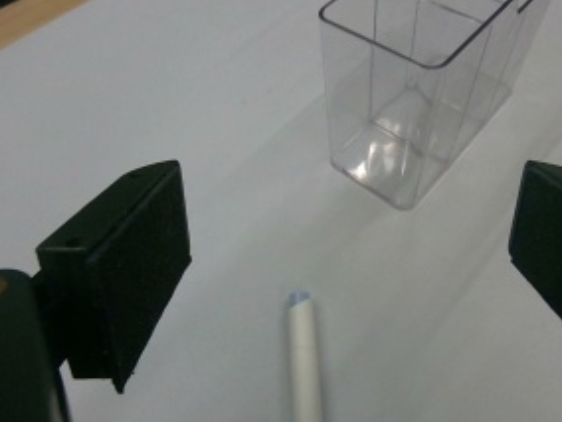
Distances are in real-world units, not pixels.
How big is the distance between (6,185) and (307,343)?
0.762ft

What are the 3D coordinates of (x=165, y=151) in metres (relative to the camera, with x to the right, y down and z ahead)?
(-0.077, -0.040, 0.298)

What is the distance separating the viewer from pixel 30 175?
0.304 m

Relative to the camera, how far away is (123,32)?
0.377 meters

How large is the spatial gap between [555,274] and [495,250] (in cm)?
14.8

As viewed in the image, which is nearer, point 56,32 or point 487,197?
point 487,197

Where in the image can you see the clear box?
(426,76)

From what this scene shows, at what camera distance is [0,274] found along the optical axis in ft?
0.240

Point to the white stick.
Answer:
(303,361)

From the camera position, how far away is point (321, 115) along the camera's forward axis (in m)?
0.293

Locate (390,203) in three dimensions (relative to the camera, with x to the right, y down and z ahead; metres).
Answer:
(0.065, -0.005, 0.246)

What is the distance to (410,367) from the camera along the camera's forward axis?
0.652ft

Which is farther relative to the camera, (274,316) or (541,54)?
(541,54)

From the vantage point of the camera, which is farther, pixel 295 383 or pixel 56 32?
pixel 56 32

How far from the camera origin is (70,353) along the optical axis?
0.253ft

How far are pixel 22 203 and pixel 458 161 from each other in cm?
27.9

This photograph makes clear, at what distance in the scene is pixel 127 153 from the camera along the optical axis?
30.1cm

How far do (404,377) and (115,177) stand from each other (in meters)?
0.215

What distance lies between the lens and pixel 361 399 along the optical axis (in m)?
0.196
